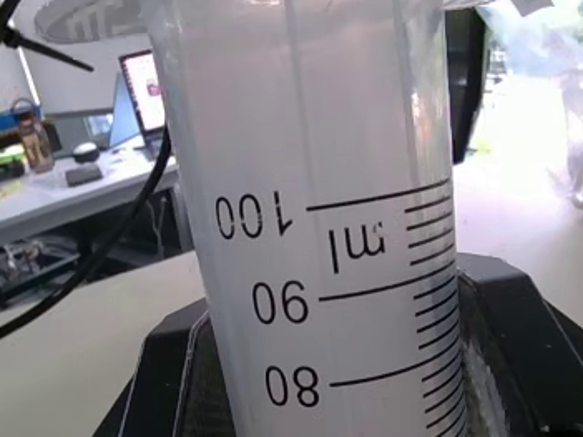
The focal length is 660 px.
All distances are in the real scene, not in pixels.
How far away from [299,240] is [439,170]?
0.73 inches

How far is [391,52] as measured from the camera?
7.2 cm

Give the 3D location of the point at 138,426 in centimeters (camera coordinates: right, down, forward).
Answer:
(-1.6, 2.1, 6.6)

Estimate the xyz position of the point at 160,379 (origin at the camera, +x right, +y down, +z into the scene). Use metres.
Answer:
(-0.015, 0.018, 0.072)

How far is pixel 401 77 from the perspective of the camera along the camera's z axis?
7.2cm

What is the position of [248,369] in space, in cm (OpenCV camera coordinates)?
(-0.5, 1.8, 7.7)

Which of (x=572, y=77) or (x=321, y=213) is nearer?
(x=321, y=213)

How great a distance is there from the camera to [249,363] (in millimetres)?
76

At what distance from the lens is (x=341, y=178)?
7.1cm

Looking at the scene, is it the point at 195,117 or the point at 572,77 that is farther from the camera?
the point at 572,77

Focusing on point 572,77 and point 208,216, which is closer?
point 208,216

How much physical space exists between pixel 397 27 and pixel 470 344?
3.9cm

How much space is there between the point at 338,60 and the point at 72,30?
3.6 cm

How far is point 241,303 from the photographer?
0.248 ft

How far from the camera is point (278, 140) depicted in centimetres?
7.1

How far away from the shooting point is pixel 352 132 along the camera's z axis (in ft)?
0.232

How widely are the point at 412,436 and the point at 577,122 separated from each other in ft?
1.768

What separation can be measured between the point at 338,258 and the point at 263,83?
0.020 metres

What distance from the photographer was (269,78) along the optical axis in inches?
2.77

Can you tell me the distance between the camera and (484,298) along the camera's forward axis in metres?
0.076

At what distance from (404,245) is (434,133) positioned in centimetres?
1.3
